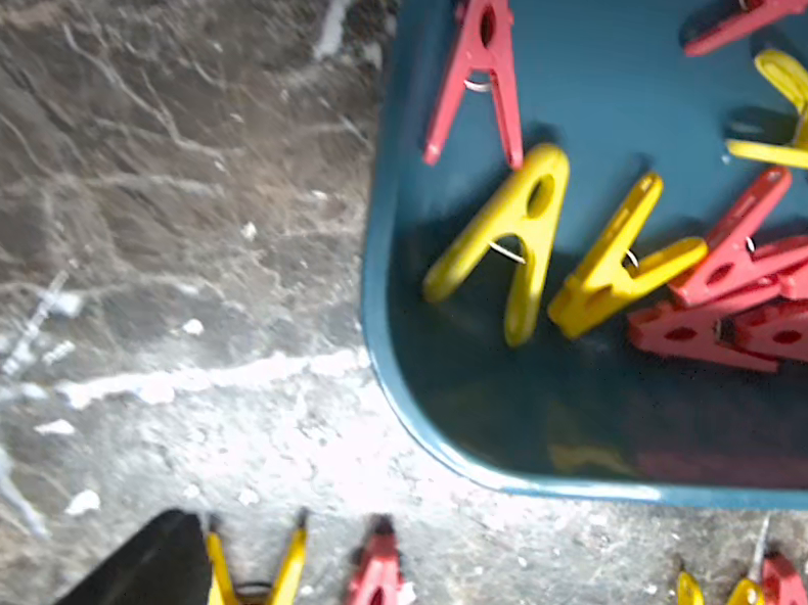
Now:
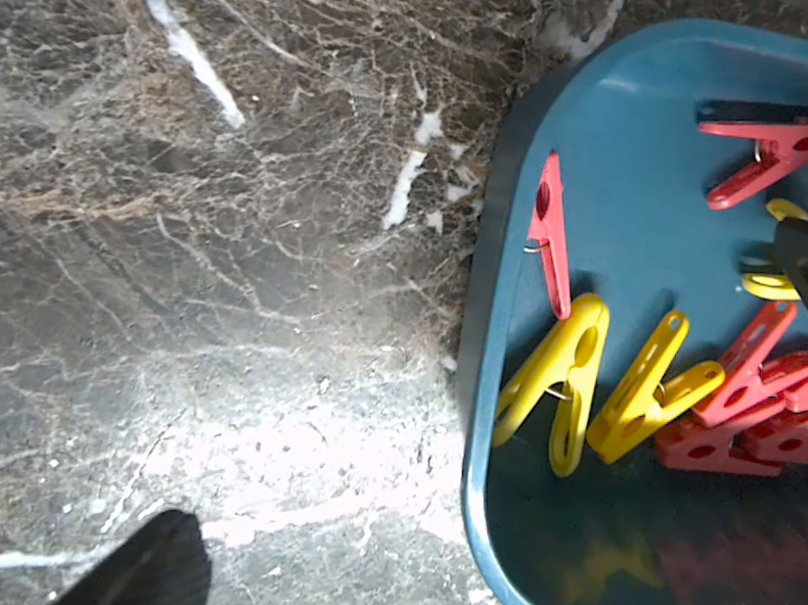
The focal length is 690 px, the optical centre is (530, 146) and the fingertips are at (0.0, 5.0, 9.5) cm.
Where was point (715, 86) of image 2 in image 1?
out of view
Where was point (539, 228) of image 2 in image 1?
[483, 58]
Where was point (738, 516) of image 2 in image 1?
[725, 409]
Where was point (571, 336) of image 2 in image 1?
[522, 185]
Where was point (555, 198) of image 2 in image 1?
[502, 28]
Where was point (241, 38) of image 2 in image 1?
out of view
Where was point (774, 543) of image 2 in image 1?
[760, 430]
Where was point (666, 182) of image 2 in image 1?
[635, 26]
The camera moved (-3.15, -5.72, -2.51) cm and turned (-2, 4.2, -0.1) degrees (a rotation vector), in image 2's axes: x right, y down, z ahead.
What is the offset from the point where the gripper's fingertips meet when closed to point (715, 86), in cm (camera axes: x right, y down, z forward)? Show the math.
Match in image 1: out of view, so can't triangulate
Depth by eye ≈ 24.7 cm
Right of the camera = (x - centre x) × depth / focal length = (715 - 530) × 24.7 / 690 = 6.6 cm
Down from the camera = (y - centre y) × depth / focal length = (86 - 146) × 24.7 / 690 = -2.1 cm
Offset = (right, down, depth) - fingertips = (6.6, -2.1, 24.7) - (0.0, 5.0, 9.5) = (6.6, -7.1, 15.2) cm
If I closed now, would that point be between the fingertips? no
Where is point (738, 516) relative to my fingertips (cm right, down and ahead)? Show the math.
Match in image 1: (725, 409)
Lens distortion: small
Without the rotation = (725, 409) rotated by (2, -4.2, 0.1) degrees = (669, 378)
Parallax in y = 378 - 516 = -138 px
Pixels from centre = 378 - 146 = 232 px
Depth = (focal length × move down - pixels from centre × move ahead) / parallax = (690 × (-5.72) - 232 × (-2.51)) / (-138) = (-3946.8 - (-582.32)) / (-138) = -3364.48 / (-138) = 24.4 cm
Right of the camera ≈ 7.4 cm
Down from the camera ≈ 12.3 cm
Offset = (right, down, depth) - fingertips = (7.4, 12.3, 24.4) - (0.0, 5.0, 9.5) = (7.4, 7.3, 14.9) cm
If I closed now, would that point be between the fingertips? no
